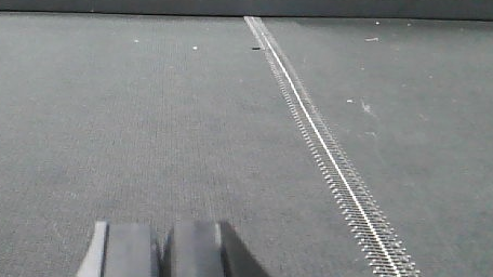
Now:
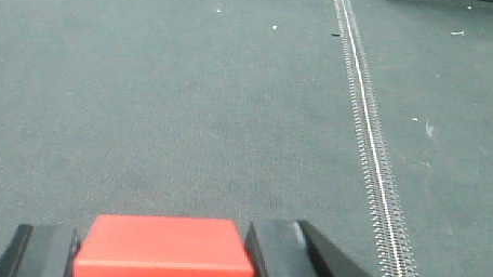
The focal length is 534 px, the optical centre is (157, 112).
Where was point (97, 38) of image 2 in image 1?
[7, 68]
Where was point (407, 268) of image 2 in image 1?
[376, 220]
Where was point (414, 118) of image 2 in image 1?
[349, 100]
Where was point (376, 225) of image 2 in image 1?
[333, 187]
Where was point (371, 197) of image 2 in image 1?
[321, 164]
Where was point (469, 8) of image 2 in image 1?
[377, 23]
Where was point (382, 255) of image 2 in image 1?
[346, 212]
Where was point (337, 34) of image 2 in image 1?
[258, 47]
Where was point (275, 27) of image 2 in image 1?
[195, 48]
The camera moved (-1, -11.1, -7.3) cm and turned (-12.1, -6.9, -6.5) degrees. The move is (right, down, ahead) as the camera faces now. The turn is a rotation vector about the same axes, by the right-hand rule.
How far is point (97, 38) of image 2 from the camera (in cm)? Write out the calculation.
In image 1: (7, 68)
Lens distortion: small
With the camera's turn undone = (7, 68) rotated by (12.1, 6.9, 6.5) degrees = (82, -60)
Disparity in y = -60 - 38 = -98 px
Pixels from centre = -60 - 112 = -172 px
Depth = (focal length · move down - pixels from centre · move ahead) / disparity = (534 · (-11.1) - (-172) · (-7.3)) / (-98) = (-5927.4 - 1255.6) / (-98) = -7183 / (-98) = 73.3 cm
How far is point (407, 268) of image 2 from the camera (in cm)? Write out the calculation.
In image 1: (376, 220)
Lens distortion: small
With the camera's turn undone = (376, 220) rotated by (12.1, 6.9, 6.5) degrees = (441, 137)
Disparity in y = 137 - 268 = -131 px
Pixels from centre = 137 - 112 = 25 px
Depth = (focal length · move down - pixels from centre · move ahead) / disparity = (534 · (-11.1) - 25 · (-7.3)) / (-131) = (-5927.4 - (-182.5)) / (-131) = -5744.9 / (-131) = 43.9 cm
